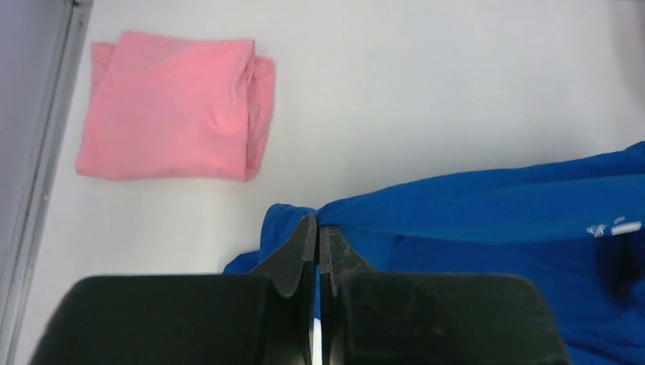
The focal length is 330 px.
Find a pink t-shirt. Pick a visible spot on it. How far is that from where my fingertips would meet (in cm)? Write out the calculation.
Where the fingertips would meet: pixel (315, 223), depth ≈ 14.9 cm
Pink t-shirt: pixel (171, 106), depth ≈ 43.5 cm
Ahead = object depth - fingertip depth = 43.5 - 14.9 = 28.6 cm
Right of the fingertips ≈ -19.8 cm
Down from the fingertips ≈ -12.0 cm
Straight-line distance = √(ahead² + right² + down²) = √(28.6² + (-19.8)² + (-12.0)²) = 36.8 cm
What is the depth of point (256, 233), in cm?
42.3
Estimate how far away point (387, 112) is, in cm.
47.2
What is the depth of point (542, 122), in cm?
47.7
